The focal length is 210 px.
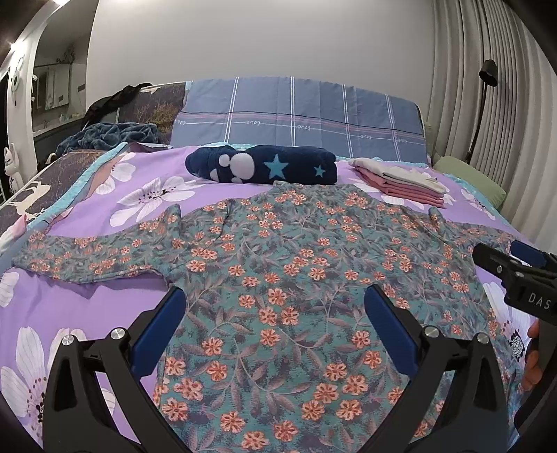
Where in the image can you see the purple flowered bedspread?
(87, 306)

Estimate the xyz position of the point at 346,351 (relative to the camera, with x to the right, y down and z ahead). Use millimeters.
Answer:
(64, 114, 166)

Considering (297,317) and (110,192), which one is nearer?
(297,317)

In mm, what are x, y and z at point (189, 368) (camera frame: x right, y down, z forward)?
(-72, 119, 141)

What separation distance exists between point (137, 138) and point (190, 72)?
56.2 centimetres

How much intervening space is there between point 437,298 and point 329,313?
6.30 inches

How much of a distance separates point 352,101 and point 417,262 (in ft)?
3.622

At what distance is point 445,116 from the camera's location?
3.490 ft

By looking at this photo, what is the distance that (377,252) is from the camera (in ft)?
0.952

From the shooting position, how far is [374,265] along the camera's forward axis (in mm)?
264

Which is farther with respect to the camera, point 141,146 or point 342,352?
point 141,146

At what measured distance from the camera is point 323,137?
3.265 ft

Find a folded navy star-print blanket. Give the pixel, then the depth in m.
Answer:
[264,169], 0.467 m

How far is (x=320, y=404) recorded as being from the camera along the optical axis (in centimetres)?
12.3

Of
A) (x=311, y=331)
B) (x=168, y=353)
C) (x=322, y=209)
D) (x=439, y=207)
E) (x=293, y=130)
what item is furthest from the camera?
(x=293, y=130)

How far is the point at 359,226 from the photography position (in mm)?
343

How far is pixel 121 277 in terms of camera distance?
0.690 ft

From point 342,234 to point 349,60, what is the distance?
4.457 feet

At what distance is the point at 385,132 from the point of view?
1.047 m
